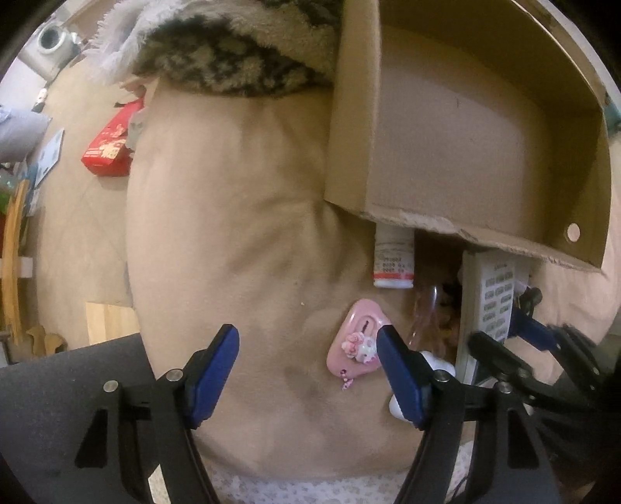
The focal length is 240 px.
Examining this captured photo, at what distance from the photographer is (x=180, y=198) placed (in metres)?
0.152

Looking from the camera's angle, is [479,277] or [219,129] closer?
[479,277]

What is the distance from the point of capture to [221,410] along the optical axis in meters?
0.145

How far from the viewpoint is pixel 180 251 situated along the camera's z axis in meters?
0.150

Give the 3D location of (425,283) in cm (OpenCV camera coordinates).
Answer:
(8.6, 1.5, 16.0)

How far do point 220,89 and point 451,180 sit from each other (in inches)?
8.09

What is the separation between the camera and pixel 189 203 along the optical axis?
0.500 feet

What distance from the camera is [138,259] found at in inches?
5.86

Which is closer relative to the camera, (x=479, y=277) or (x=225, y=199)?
(x=479, y=277)

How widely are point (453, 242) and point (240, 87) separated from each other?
213mm

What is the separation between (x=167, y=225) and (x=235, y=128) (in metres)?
0.089

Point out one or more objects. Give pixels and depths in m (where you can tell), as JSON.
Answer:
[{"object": "pink case", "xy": [357, 341], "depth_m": 0.139}, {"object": "furry grey blanket", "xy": [233, 50]}, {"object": "beige cushion", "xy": [233, 233], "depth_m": 0.153}, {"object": "red box", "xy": [109, 144]}]

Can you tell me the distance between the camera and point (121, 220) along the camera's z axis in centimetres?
58.8

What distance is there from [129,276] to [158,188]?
0.237 ft

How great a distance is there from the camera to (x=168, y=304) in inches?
5.81

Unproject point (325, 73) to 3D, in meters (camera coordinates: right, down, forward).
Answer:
(0.013, -0.146, 0.141)

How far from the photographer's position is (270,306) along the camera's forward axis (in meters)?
0.152
